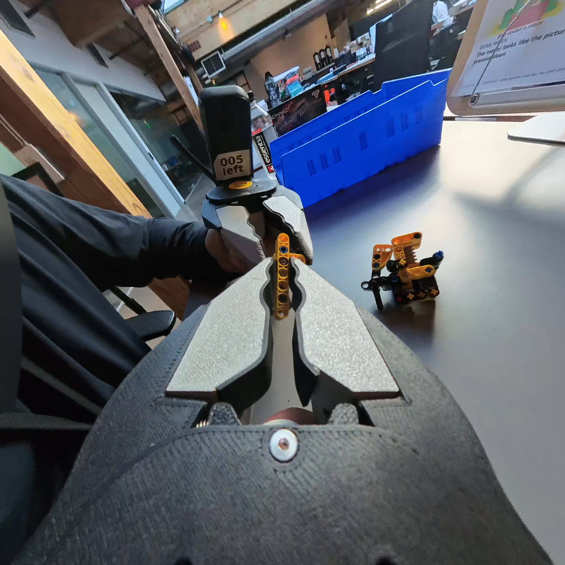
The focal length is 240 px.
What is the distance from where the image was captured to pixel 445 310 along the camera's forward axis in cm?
19.0

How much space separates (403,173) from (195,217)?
4273mm

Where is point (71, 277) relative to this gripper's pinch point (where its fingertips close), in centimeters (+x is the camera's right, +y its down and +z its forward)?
(-27.4, 0.8, 15.6)

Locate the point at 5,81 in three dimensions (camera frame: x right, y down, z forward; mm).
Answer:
(-810, -587, 693)

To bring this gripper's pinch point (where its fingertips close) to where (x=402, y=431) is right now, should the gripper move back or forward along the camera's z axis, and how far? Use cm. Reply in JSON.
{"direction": "back", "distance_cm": 9.7}

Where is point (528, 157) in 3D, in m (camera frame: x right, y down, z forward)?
(0.301, -0.152, 0.289)

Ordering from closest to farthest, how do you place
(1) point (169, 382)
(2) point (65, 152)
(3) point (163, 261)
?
(1) point (169, 382) → (3) point (163, 261) → (2) point (65, 152)

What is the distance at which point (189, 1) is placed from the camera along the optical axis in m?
4.86

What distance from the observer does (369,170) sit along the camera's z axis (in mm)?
426

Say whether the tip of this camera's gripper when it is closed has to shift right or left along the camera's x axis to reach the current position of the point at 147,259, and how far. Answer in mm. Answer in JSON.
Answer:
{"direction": "left", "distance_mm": 223}

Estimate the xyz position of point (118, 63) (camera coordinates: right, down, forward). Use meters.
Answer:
(-3.258, -4.349, 4.699)

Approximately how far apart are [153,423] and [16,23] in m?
5.12

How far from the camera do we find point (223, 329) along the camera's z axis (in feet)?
0.28

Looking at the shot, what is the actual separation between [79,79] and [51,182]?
451.5cm

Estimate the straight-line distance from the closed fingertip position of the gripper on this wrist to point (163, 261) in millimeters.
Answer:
311

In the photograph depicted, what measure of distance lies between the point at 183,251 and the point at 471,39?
487mm

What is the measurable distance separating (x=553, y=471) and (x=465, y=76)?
0.43 meters

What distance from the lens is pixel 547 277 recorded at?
0.578 feet

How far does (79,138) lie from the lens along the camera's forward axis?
2.885 feet

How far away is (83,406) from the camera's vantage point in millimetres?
250

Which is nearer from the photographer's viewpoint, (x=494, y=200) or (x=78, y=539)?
(x=78, y=539)

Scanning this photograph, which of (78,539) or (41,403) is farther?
(41,403)

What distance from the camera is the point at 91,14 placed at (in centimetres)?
346.4

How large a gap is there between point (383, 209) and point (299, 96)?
2.354ft

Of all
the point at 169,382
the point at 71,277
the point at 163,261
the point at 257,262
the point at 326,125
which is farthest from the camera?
the point at 326,125

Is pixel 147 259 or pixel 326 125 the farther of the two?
pixel 326 125

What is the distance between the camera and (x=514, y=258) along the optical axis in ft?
0.65
